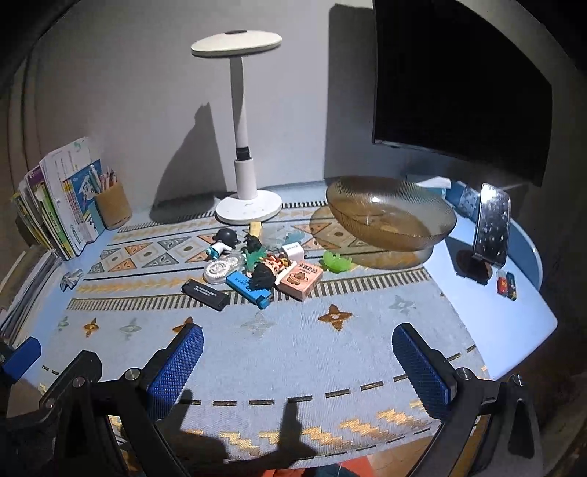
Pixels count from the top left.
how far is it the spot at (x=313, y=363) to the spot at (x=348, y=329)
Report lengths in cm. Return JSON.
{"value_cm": 6.4}
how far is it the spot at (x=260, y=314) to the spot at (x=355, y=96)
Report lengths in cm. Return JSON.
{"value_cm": 55.2}
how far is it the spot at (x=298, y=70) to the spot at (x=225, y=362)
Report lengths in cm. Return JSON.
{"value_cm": 60.3}
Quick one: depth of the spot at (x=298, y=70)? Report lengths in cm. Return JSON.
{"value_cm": 40.1}
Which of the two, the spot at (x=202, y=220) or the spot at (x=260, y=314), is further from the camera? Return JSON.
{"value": "spot at (x=202, y=220)"}
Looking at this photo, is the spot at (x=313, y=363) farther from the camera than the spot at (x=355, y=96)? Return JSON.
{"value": false}
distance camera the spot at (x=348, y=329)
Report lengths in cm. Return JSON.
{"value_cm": 27.0}
